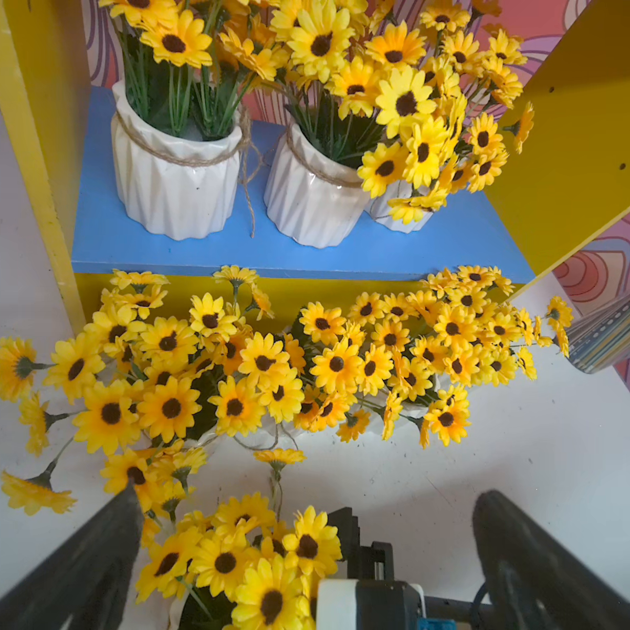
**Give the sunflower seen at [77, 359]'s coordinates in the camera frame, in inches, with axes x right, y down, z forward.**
-5.1, 1.1, 7.9

